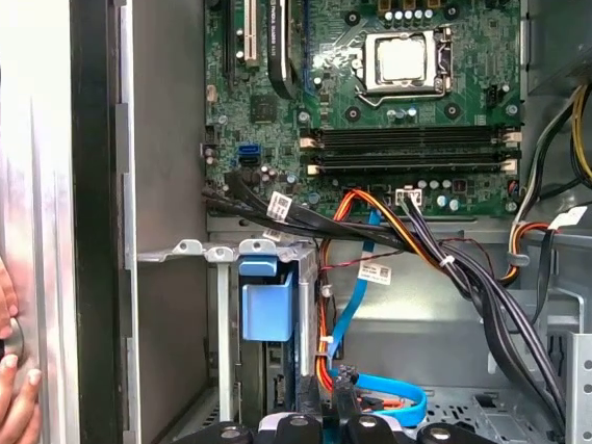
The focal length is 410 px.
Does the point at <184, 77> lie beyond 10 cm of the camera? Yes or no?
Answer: Yes.
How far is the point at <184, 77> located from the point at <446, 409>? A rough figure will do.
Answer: 32 cm.
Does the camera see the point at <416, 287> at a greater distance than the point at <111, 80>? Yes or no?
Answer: Yes.
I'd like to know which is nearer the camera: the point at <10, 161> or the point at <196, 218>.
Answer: The point at <196, 218>.
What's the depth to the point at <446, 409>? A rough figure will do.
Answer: 31 cm.
